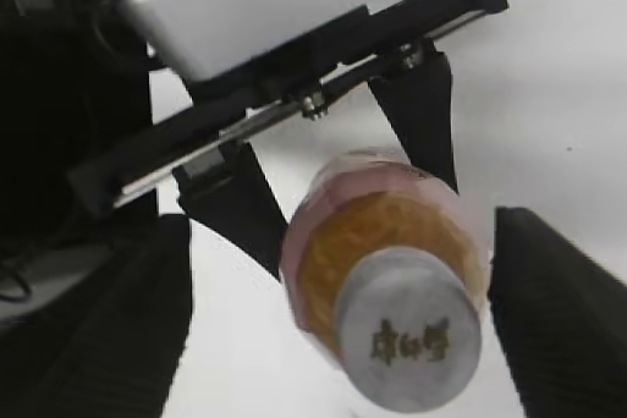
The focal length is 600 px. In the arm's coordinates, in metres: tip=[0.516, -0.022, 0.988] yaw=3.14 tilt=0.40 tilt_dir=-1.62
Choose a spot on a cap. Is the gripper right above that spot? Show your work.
Cap: pixel (406, 342)
Spot straight below the gripper: (340, 221)
Error right in the image ~ 0.011 m
Error up in the image ~ -0.016 m
Image right, in the arm's axes = (cos(yaw), sin(yaw)) = (cos(3.14), sin(3.14)) = (-1.000, 0.002)
Image up, in the arm's axes = (-sin(yaw), cos(yaw)) = (-0.002, -1.000)
Move = error right * image right + error up * image up = 0.011 * (-1.000, 0.002) + (-0.016) * (-0.002, -1.000) = (-0.011, 0.016) m
Goal = tip + move = (0.516, -0.022) + (-0.011, 0.016) = (0.505, -0.006) m
Distance to move = sqrt((-0.011)**2 + 0.016**2) = 0.019 m
Lined up (within 0.02 m)? 0.019 < 0.02, so yes
